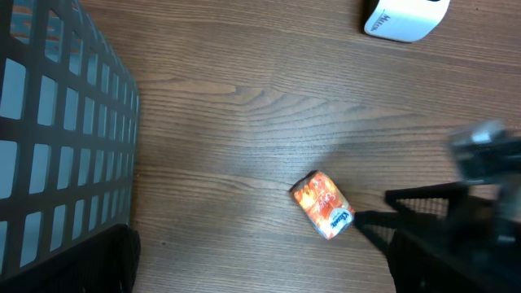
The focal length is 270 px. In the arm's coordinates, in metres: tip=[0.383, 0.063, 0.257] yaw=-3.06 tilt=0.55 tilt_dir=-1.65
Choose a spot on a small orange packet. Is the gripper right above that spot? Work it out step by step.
Small orange packet: pixel (322, 202)
Where the gripper would land: (240, 189)
Gap right in the picture: about 0.103 m
Gap up in the picture: about -0.013 m
Picture right, in the arm's axes = (cos(yaw), sin(yaw)) = (cos(-3.06), sin(-3.06)) = (-0.997, -0.082)
Picture up, in the arm's axes = (-sin(yaw), cos(yaw)) = (0.082, -0.997)
Move = gap right * picture right + gap up * picture up = 0.103 * (-0.997, -0.082) + (-0.013) * (0.082, -0.997) = (-0.104, 0.005) m
New position = tip + move = (0.383, 0.063) + (-0.104, 0.005) = (0.279, 0.068) m
Length of the move = sqrt((-0.104)^2 + 0.005^2) = 0.104 m
Lined up (within 0.02 m)? 0.104 >= 0.02, so no
